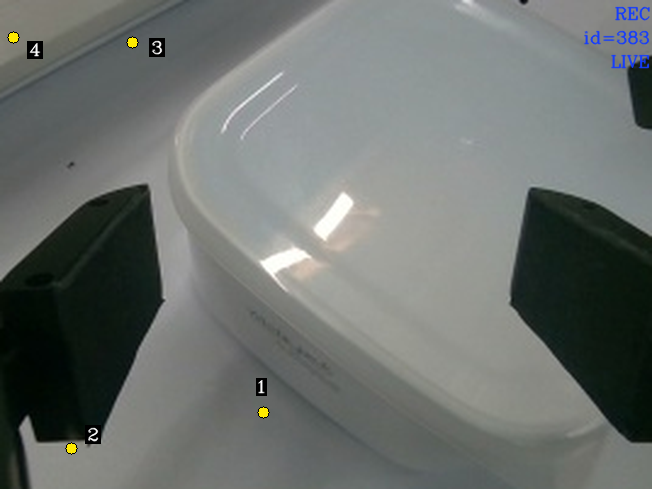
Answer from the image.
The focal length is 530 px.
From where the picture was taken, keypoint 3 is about 219 mm away.
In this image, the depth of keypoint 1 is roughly 154 mm.
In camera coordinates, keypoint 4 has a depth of 190 mm.
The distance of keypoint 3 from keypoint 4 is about 46 mm.
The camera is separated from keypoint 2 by 140 mm.
